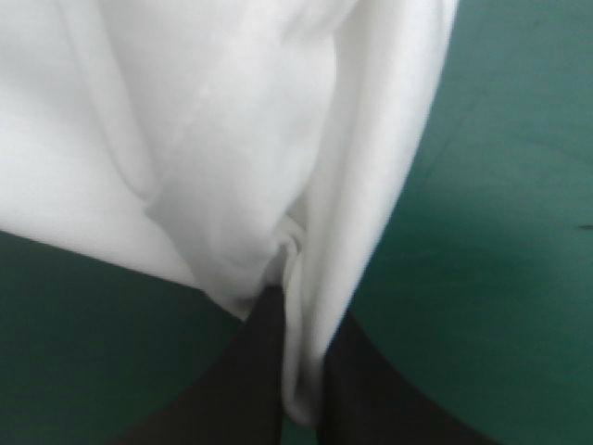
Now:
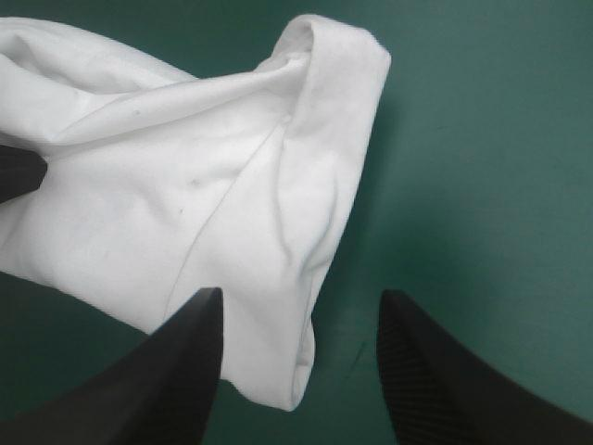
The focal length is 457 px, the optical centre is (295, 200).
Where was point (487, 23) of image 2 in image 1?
out of view
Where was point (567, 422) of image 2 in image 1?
on the gripper
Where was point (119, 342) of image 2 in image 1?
out of view
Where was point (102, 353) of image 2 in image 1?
out of view
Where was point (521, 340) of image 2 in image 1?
out of view
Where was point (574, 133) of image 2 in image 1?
out of view
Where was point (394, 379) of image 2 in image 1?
on the gripper
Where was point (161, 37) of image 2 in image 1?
out of view
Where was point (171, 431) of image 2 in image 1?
on the gripper
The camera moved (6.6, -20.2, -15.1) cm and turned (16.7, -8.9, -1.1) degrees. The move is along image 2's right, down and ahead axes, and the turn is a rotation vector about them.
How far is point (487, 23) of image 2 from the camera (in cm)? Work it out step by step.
Same point in image 1: out of view, so can't triangulate
Depth ≈ 22.5 cm
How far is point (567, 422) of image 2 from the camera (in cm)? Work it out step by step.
Same point in image 1: it moves with the camera, so can't triangulate
Depth ≈ 6.6 cm
